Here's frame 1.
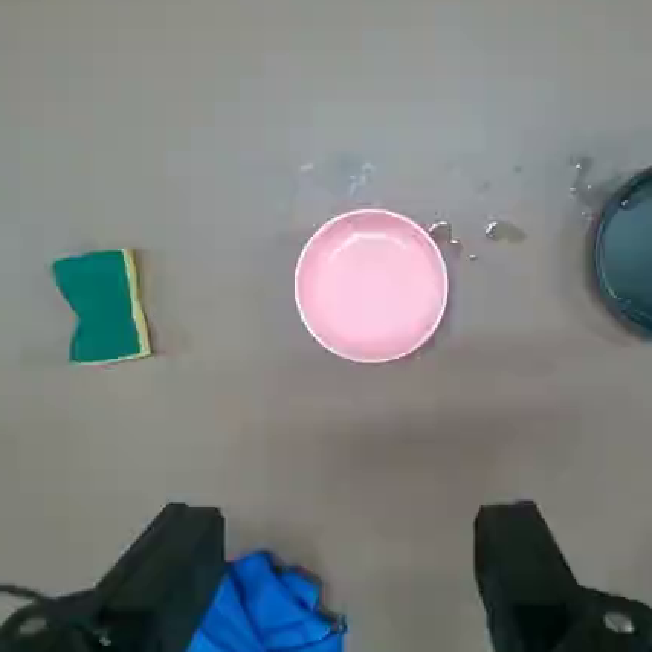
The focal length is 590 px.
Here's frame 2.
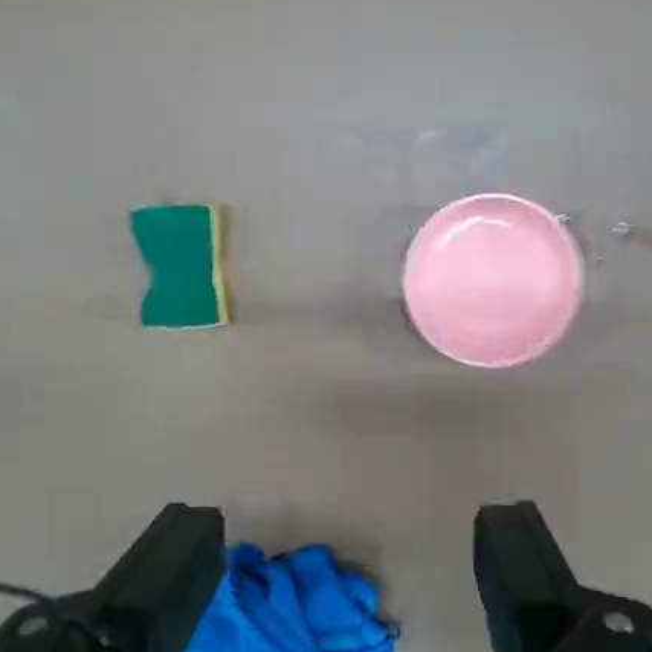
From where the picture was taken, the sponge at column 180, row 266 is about forty-nine centimetres away.
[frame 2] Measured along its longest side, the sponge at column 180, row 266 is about ten centimetres.
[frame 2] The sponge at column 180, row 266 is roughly six centimetres across.
